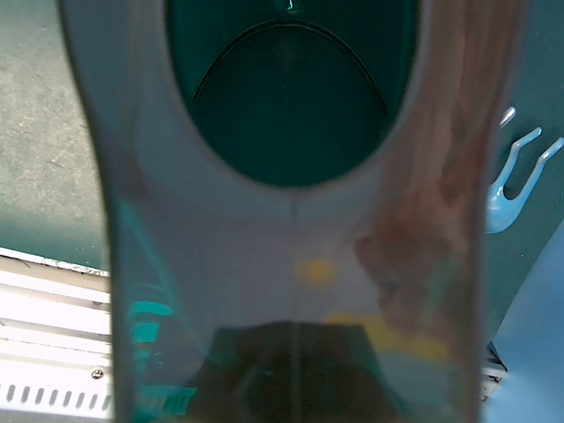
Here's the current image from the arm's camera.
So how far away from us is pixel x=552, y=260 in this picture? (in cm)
About 47.0 cm.
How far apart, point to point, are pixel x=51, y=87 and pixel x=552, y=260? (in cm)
I'd say 53.3 cm.
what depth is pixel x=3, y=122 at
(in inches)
It's about 10.0 in away.
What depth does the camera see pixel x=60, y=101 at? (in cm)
25.8 cm from the camera.
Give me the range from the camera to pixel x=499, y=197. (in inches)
Approximately 14.8 in.
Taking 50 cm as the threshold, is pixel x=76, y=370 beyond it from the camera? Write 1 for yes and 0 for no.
0
